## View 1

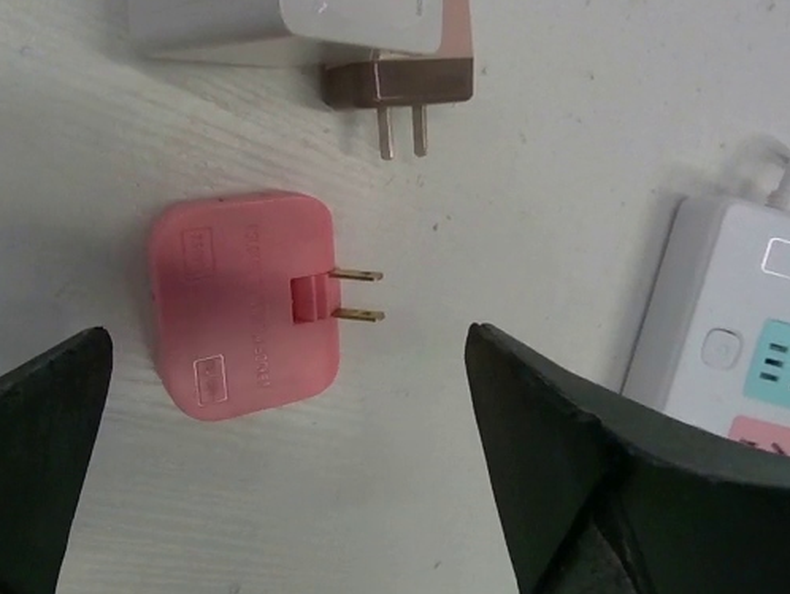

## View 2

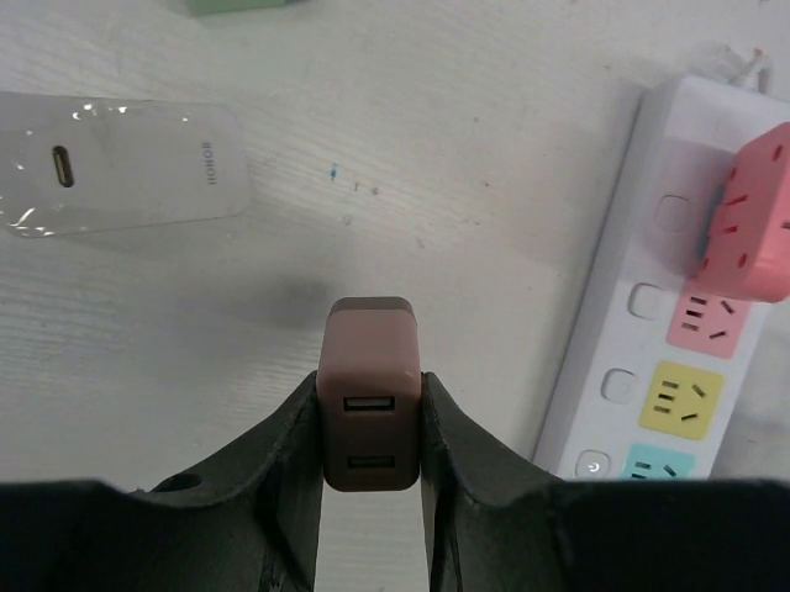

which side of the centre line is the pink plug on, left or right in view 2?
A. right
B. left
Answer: A
